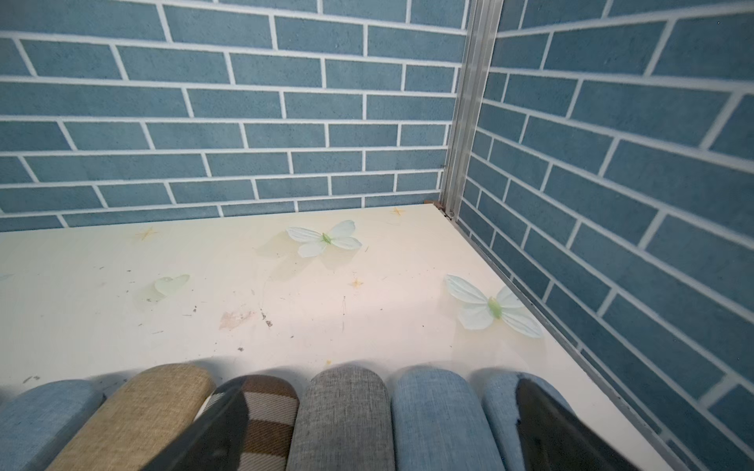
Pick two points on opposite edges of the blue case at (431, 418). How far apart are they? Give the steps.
Physical size ≈ 6.3 cm
Opposite edges: (392, 418), (486, 418)
Apparent size = 486 − 392 = 94 px
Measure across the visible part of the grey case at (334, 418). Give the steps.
Physical size ≈ 6.1 cm
Opposite edges: (296, 418), (391, 418)
Apparent size = 391 − 296 = 95 px
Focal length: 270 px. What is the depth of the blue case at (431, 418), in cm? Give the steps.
Distance = focal length × physical size ÷ apparent size = 270 × 6.3 ÷ 94 = 18.1 cm
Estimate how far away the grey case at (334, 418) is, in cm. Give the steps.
Distance = focal length × physical size ÷ apparent size = 270 × 6.1 ÷ 95 = 17.3 cm
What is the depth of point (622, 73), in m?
0.262
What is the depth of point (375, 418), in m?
0.173
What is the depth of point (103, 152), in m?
0.391
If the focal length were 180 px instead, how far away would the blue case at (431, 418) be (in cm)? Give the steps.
Distance = focal length × physical size ÷ apparent size = 180 × 6.3 ÷ 94 = 12.1 cm
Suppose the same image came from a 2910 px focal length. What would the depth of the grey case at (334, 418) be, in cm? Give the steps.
Distance = focal length × physical size ÷ apparent size = 2910 × 6.1 ÷ 95 = 186.9 cm
